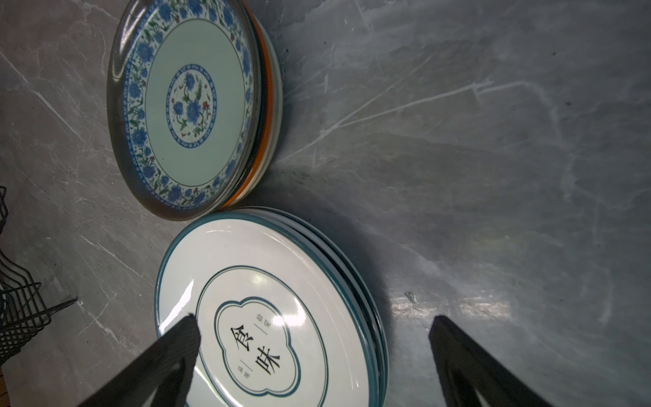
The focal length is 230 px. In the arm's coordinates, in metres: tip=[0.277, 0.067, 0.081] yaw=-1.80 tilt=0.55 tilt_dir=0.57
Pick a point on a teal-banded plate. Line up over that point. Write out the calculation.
Teal-banded plate: at (285, 351)
Going straight down, the gripper lands at: (338, 291)
Gap right in the image ~ -0.042 m
Gap up in the image ~ -0.056 m
Image right, in the arm's axes = (cos(yaw), sin(yaw)) = (cos(-1.80), sin(-1.80)) = (-0.227, -0.974)
Image up, in the arm's axes = (-sin(yaw), cos(yaw)) = (0.974, -0.227)
Move = gap right * image right + gap up * image up = -0.042 * (-0.227, -0.974) + (-0.056) * (0.974, -0.227) = (-0.045, 0.054) m
Goal = tip + move = (0.277, 0.067) + (-0.045, 0.054) = (0.232, 0.121) m
Length of the move = sqrt((-0.045)**2 + 0.054**2) = 0.070 m
Lined up already (within 0.02 m)? 0.070 >= 0.02, so no
